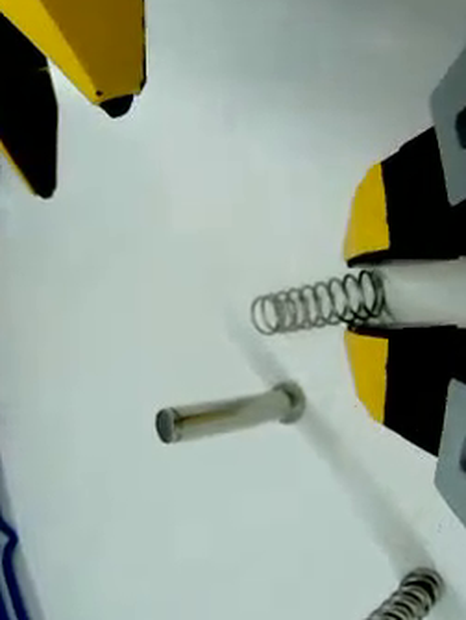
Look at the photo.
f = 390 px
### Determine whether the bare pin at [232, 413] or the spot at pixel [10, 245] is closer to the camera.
I'd say the bare pin at [232, 413].

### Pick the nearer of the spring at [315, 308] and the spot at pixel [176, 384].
The spring at [315, 308] is closest.

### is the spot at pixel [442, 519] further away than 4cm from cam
yep

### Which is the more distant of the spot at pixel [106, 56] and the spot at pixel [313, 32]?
Probably the spot at pixel [313, 32].

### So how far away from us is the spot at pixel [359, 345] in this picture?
10.0cm.

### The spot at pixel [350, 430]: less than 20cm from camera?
yep

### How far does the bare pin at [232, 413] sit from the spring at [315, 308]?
Looks like 4.9cm.

